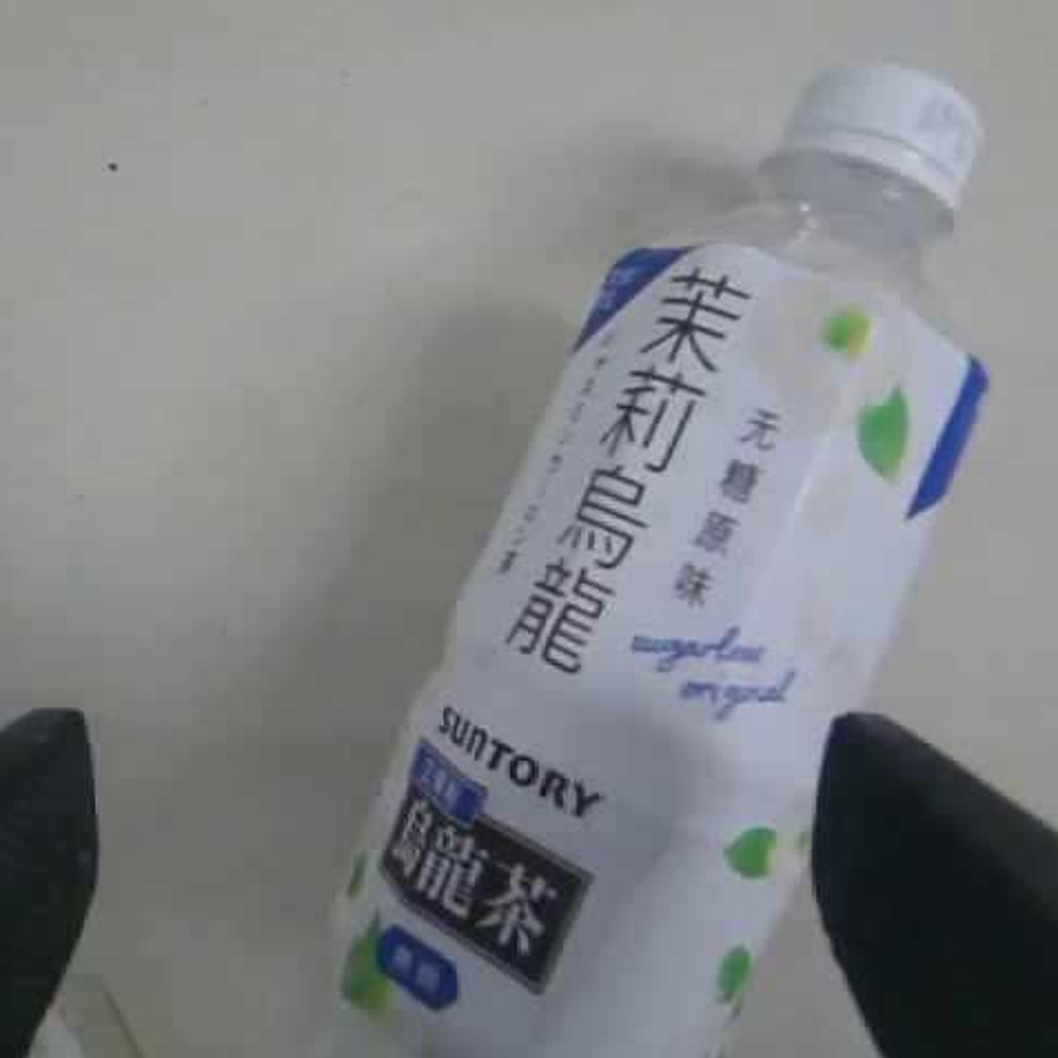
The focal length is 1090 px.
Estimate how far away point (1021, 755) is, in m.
0.195
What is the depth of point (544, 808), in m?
0.147
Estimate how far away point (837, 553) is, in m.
0.149
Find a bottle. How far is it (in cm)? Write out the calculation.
Pixel: (582, 857)
Edge pixels: (500, 519), (877, 664)
Size in the image = √((877 − 500)² + (664 − 519)²) = 404 px
Real size ≈ 5.8 cm
Distance = focal length × real size ÷ size in the image = 1090 × 5.8 ÷ 404 = 15.6 cm
